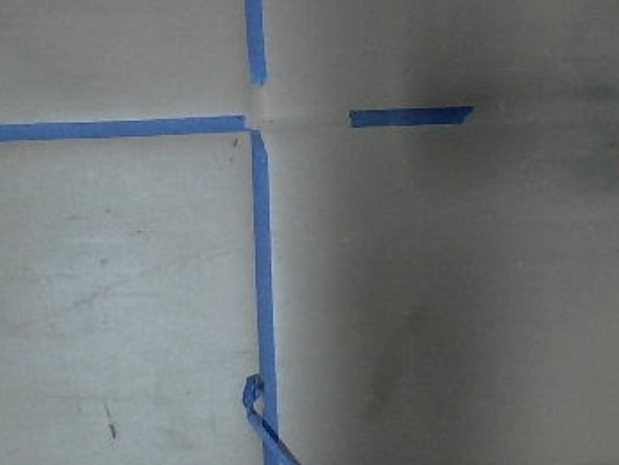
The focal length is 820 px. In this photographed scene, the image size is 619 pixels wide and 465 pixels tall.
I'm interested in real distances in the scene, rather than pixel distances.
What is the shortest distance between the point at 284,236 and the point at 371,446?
0.480 feet

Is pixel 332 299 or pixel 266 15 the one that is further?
pixel 332 299

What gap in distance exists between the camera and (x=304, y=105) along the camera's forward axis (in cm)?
49.6

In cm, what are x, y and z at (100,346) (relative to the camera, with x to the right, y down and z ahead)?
(-13.4, 7.3, 52.5)

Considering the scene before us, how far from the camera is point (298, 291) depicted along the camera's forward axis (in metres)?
0.52

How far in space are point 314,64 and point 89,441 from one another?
0.924 ft

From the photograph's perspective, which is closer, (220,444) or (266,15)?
(266,15)

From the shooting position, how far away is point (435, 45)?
48.9 centimetres

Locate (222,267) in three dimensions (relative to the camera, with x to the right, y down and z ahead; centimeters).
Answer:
(-5.5, 2.2, 51.5)

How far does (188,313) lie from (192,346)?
0.073ft

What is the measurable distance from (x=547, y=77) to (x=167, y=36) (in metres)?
0.23

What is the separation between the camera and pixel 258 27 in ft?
1.60

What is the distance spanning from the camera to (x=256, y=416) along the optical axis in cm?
53.2

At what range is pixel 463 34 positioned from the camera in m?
0.49

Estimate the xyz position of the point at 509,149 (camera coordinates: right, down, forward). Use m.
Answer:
(0.121, -0.050, 0.501)

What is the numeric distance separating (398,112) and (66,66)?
0.20 meters

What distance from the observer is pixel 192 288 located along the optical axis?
517 millimetres

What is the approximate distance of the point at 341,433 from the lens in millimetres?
535

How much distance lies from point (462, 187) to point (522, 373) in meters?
0.12

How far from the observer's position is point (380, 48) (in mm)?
490
